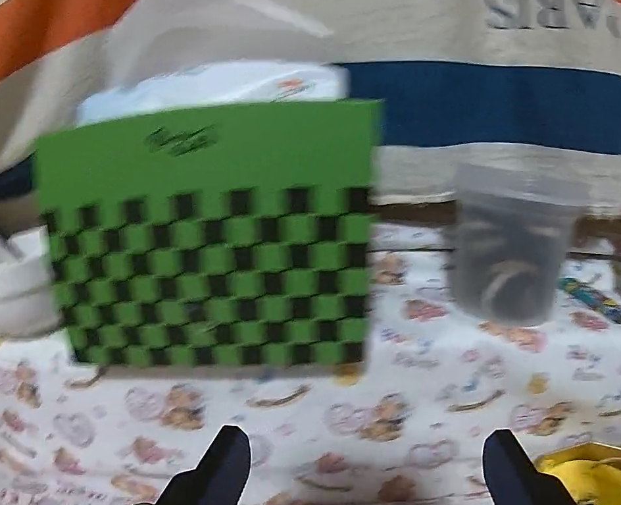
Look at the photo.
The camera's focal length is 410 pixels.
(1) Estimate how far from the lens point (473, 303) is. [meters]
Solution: 0.256m.
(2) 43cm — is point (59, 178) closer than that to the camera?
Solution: Yes.
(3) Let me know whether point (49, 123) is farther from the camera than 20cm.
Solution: Yes.
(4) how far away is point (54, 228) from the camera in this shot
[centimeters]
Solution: 18.1cm.
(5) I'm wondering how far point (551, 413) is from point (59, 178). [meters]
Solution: 0.347m.
